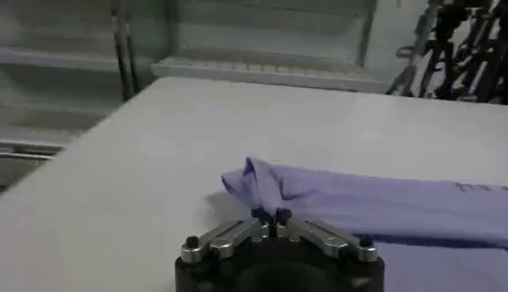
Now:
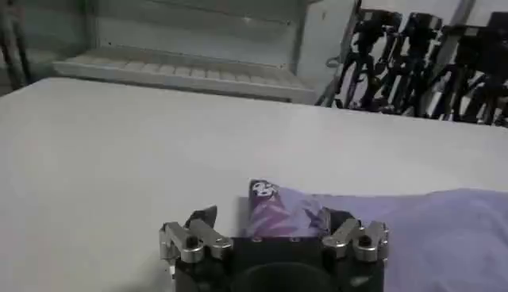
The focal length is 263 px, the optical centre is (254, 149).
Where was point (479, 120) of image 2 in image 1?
out of view
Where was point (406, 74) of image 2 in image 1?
[493, 60]
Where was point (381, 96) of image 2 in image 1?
[461, 85]
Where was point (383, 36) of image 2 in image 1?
[467, 19]
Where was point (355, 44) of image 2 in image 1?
[433, 30]
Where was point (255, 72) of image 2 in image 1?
[322, 66]
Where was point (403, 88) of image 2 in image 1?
[490, 75]
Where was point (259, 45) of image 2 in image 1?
[325, 39]
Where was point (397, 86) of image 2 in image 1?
[481, 73]
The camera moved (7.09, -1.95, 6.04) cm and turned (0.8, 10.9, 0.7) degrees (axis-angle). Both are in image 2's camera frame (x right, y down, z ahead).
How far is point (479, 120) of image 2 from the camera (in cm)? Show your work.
Match in image 1: out of view, so can't triangulate
Depth by eye ≈ 128.5 cm
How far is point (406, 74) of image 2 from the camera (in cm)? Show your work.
Match in image 1: (493, 60)
Lens distortion: small
Without the rotation = (493, 60) rotated by (-0.8, -10.9, -0.7) degrees = (413, 73)
Parallax in x = 413 - 406 = 7 px, too small to triangulate
Depth by eye ≈ 120.8 cm
